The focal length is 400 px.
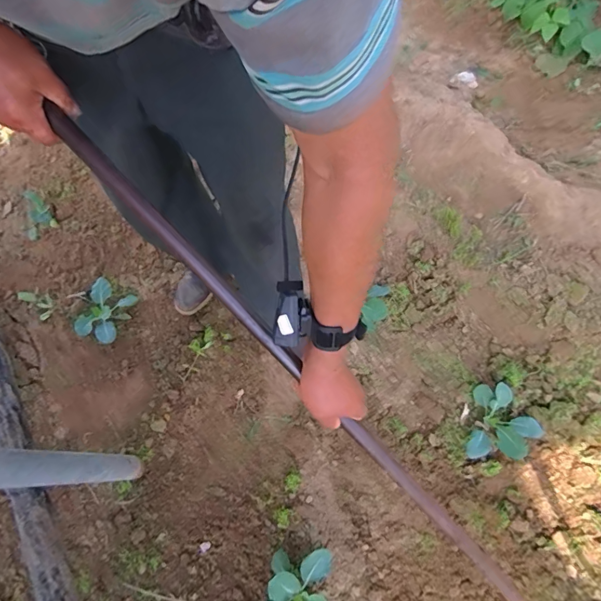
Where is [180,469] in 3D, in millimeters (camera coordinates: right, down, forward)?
(-318, 449, 1068)

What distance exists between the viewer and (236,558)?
978 millimetres

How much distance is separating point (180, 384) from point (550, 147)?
1.522 m

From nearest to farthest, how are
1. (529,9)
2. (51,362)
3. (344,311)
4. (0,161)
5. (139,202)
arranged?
1. (344,311)
2. (139,202)
3. (51,362)
4. (0,161)
5. (529,9)

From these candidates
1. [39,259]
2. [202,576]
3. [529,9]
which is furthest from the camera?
[529,9]

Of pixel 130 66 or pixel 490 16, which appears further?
pixel 490 16

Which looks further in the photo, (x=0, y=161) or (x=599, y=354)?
(x=0, y=161)

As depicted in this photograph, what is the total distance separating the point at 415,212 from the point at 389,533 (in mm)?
914

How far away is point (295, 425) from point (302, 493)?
0.544 feet

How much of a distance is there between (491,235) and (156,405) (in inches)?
43.23

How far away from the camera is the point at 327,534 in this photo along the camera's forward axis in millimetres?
978

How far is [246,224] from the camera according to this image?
0.691 meters

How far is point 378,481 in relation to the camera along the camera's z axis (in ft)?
3.318

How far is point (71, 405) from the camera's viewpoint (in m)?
1.140

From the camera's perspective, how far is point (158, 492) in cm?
104.9

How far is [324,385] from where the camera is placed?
50.5 cm

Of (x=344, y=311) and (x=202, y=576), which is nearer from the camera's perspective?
(x=344, y=311)

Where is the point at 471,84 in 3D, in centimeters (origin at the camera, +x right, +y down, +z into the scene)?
(69.1, -87.2, 164.3)

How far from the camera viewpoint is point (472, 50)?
69.67 inches

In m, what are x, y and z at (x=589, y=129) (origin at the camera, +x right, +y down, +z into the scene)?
(1.045, -0.619, 1.469)

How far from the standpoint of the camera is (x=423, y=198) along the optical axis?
1.307m

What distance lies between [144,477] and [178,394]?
0.226 metres

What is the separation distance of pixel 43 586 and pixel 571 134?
2.072 metres
